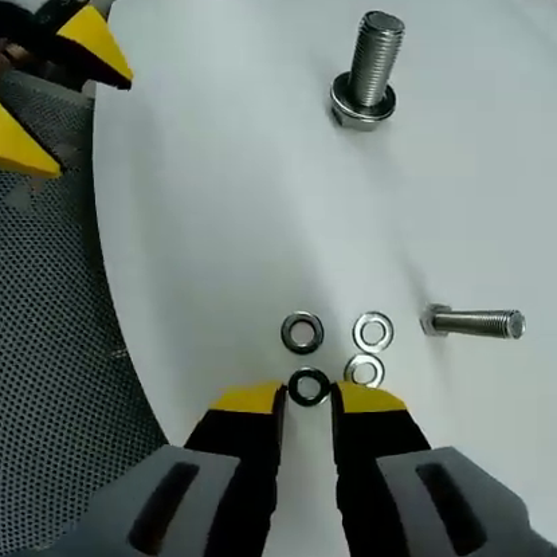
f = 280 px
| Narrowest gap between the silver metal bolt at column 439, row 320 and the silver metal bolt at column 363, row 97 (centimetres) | 9 |
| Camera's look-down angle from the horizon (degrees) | 82 |
